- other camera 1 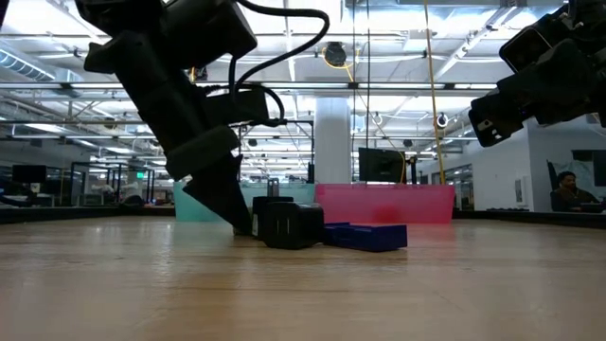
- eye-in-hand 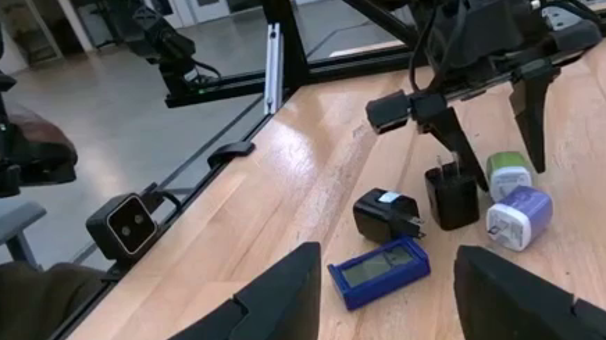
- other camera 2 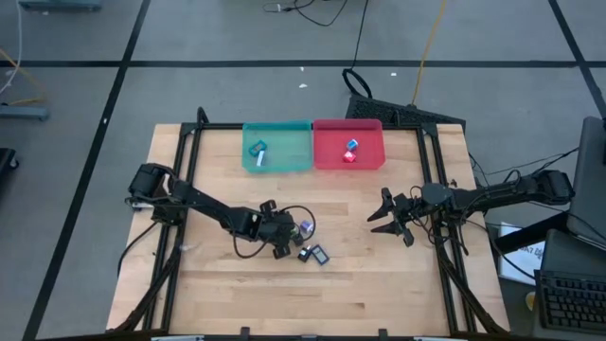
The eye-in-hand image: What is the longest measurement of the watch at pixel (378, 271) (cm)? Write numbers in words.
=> Six centimetres
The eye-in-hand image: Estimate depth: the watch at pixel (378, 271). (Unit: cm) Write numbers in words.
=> Thirty centimetres
